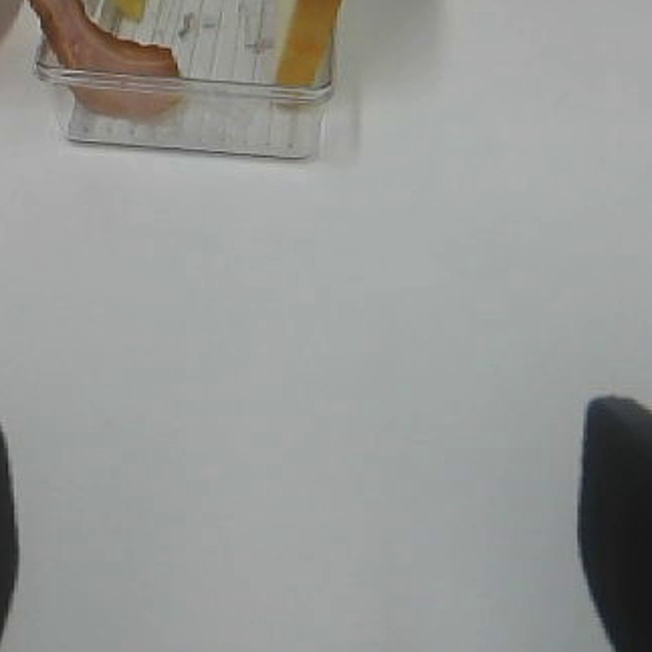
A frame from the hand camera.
[request] Euclidean distance, fingertips → the bacon strip near (83, 47)?
[reply] 36.9 centimeters.
